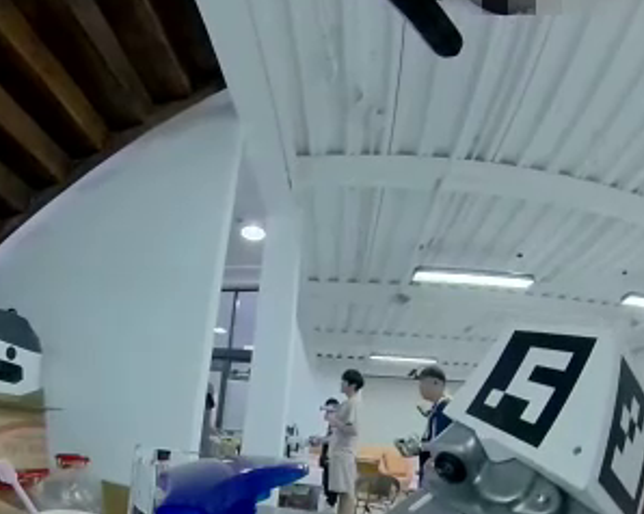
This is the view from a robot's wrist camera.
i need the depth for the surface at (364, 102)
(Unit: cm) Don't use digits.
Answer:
Two hundred four centimetres.
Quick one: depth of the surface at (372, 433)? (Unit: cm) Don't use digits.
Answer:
Four hundred sixty-nine centimetres.
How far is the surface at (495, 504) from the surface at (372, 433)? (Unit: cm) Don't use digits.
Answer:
Five hundred thirty-two centimetres.
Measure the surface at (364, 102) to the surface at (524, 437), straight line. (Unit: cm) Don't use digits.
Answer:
Two hundred seventeen centimetres.
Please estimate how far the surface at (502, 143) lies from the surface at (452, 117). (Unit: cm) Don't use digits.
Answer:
Forty-two centimetres.
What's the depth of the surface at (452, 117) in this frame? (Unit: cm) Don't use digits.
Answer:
Two hundred ten centimetres.
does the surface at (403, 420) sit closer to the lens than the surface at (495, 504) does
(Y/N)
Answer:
N.
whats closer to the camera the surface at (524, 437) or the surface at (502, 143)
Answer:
The surface at (524, 437).
